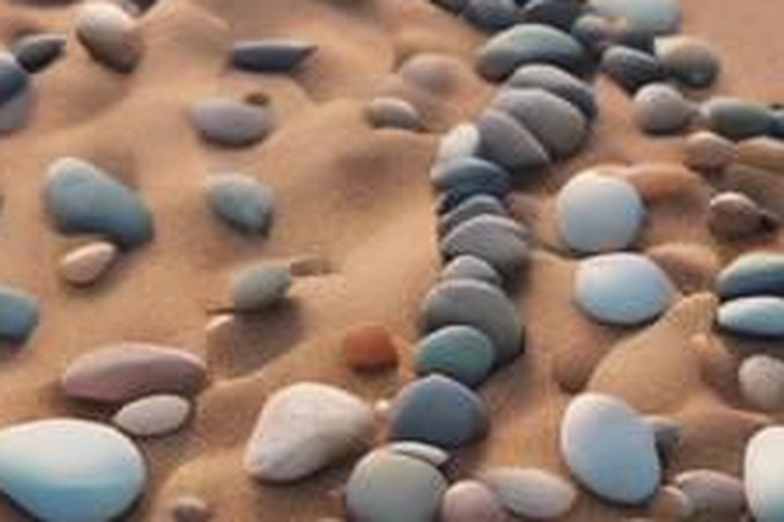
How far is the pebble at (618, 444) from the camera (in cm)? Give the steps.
Edges: (610, 395), (610, 506)
True size ≈ 3.3 cm
Size in the image = 506 - 395 = 111 px
Focal length ≈ 1930 px
Distance from the camera = focal length * true size / size in the image = 1930 * 3.3 / 111 = 57.4 cm
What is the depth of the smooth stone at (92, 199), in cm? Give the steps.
Edges: (42, 189), (154, 219)
True size ≈ 4.0 cm
Size in the image = sqrt((154 - 42)^2 + (219 - 189)^2) = 116 px
Distance from the camera = focal length * true size / size in the image = 1930 * 4.0 / 116 = 66.6 cm
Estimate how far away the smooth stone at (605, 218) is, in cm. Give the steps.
Edges: (552, 214), (647, 214)
True size ≈ 3.2 cm
Size in the image = 647 - 552 = 95 px
Distance from the camera = focal length * true size / size in the image = 1930 * 3.2 / 95 = 65.0 cm
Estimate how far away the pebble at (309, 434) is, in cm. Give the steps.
Edges: (247, 439), (373, 438)
True size ≈ 3.8 cm
Size in the image = sqrt((373 - 247)^2 + (439 - 438)^2) = 126 px
Distance from the camera = focal length * true size / size in the image = 1930 * 3.8 / 126 = 58.2 cm
